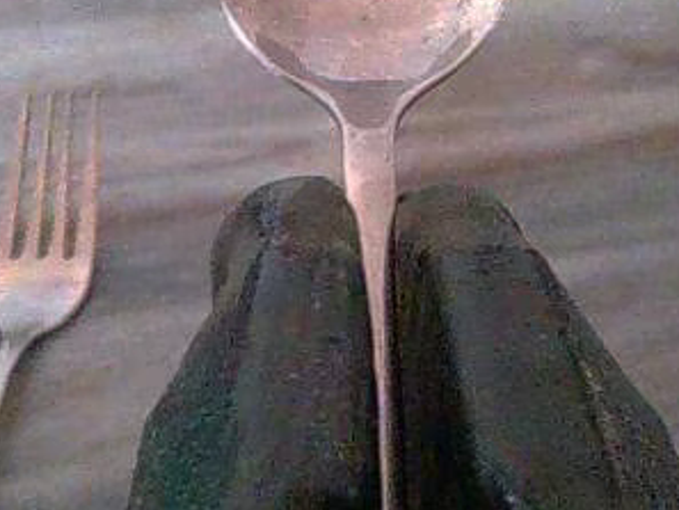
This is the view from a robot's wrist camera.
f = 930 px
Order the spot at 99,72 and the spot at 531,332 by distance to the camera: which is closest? The spot at 531,332.
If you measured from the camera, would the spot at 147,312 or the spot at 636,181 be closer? The spot at 147,312.
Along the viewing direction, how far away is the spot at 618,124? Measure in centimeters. About 27.8 cm.
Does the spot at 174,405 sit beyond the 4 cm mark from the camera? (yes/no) Yes.
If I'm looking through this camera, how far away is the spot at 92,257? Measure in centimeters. About 21.3 cm.
